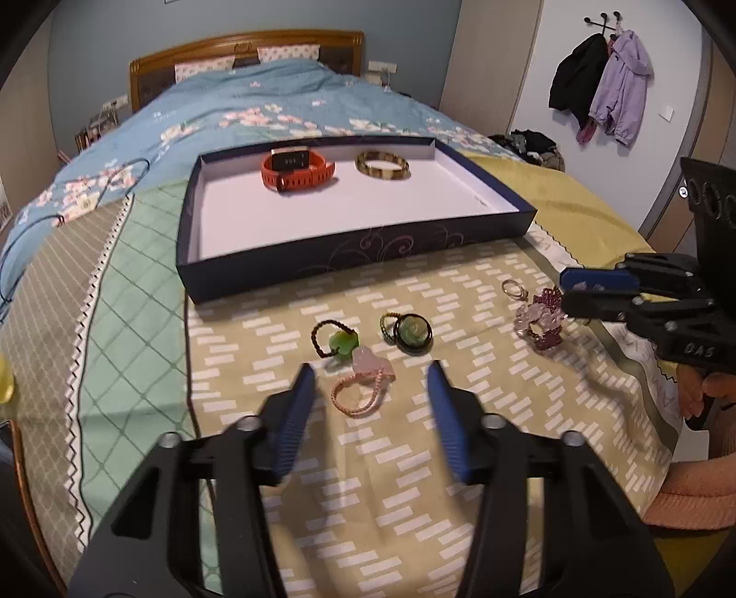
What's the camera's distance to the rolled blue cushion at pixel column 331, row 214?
I can't find the rolled blue cushion in this picture.

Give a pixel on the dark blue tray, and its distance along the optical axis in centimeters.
column 322, row 262, 17.1 centimetres

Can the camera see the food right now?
No.

